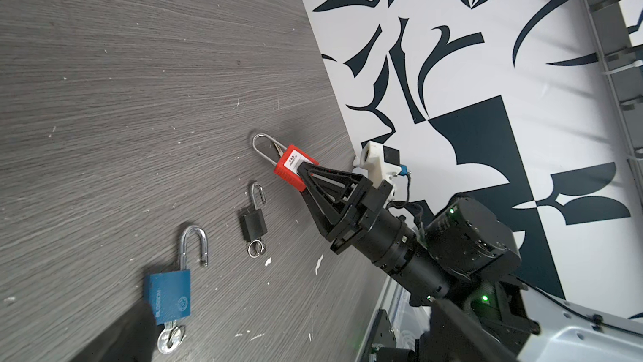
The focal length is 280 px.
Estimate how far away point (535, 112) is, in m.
0.53
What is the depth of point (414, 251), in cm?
31.4
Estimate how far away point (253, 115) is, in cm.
39.0
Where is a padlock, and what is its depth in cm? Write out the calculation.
Position in the image: (291, 155)
Endpoints: (274, 170), (292, 144)
Apparent size = √((292 - 274)² + (170 - 144)²) = 32 px
Actual size ≈ 3.9 cm
Depth = focal length · actual size / apparent size = 280 · 3.9 / 32 = 34.1 cm
